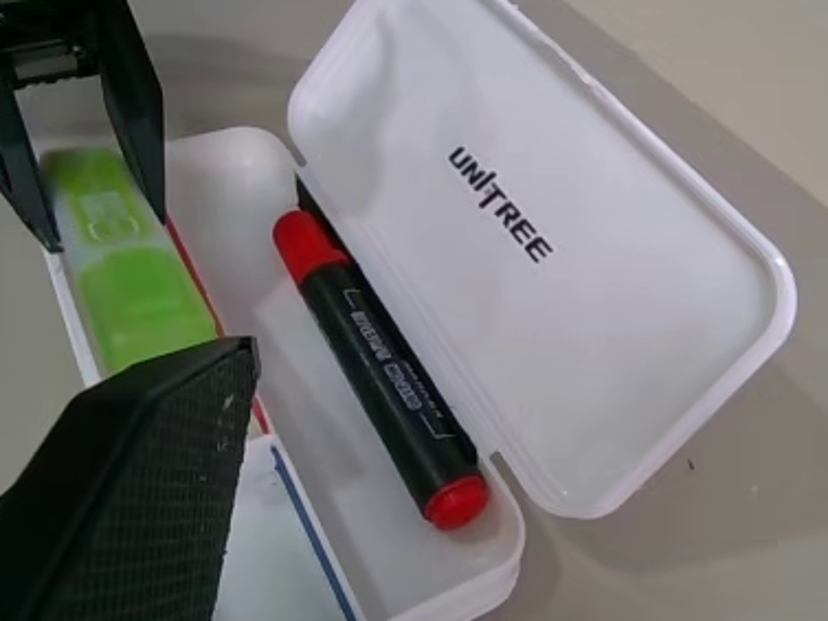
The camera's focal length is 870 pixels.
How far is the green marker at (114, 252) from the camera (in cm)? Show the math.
True size ≈ 3.1 cm
Edge pixels: (66, 270), (167, 233)
Size in the image = √((167 − 66)² + (270 − 233)²) = 108 px
Distance = focal length × true size / size in the image = 870 × 3.1 / 108 = 25.0 cm
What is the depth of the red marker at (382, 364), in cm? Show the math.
True size ≈ 1.8 cm
Edge pixels: (349, 383), (403, 353)
Size in the image = √((403 − 349)² + (383 − 353)²) = 62 px
Distance = focal length × true size / size in the image = 870 × 1.8 / 62 = 25.3 cm
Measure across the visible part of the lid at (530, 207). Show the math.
True size ≈ 9.5 cm
Edge pixels: (409, 338), (623, 108)
Size in the image = √((623 − 409)² + (338 − 108)²) = 314 px
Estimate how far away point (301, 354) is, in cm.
27.4
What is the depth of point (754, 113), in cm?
41.7
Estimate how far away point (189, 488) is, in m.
0.080
